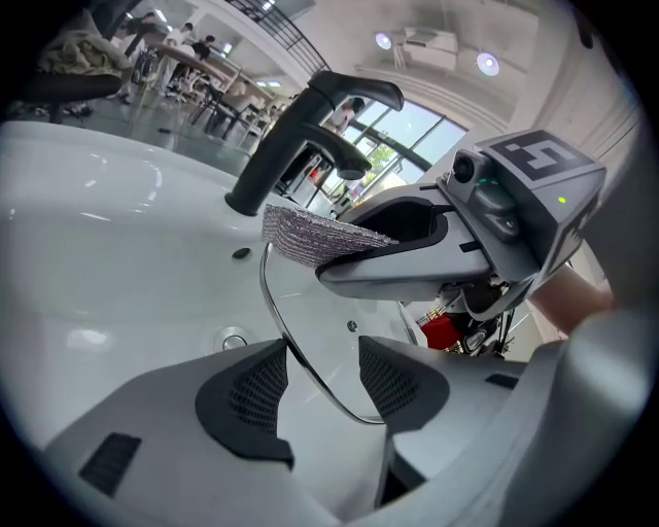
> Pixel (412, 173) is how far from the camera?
335.7 cm.
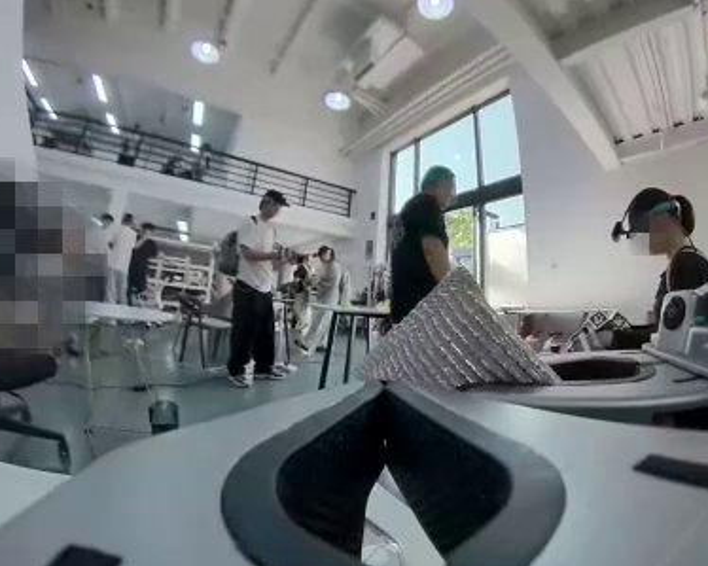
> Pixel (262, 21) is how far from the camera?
406.1 cm.
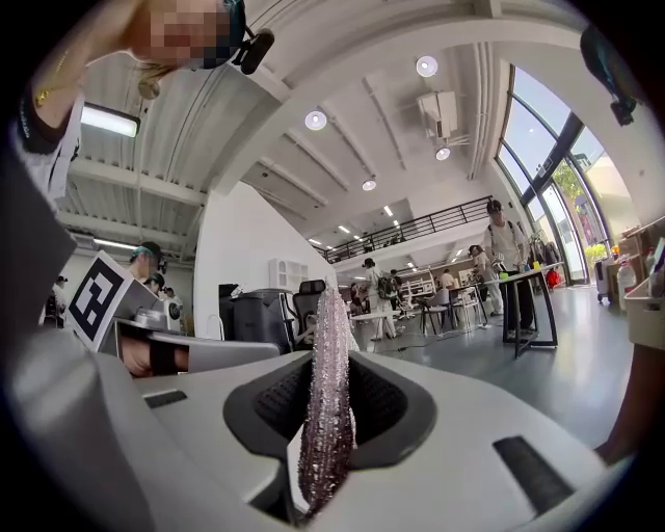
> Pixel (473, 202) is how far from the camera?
425.9 cm.
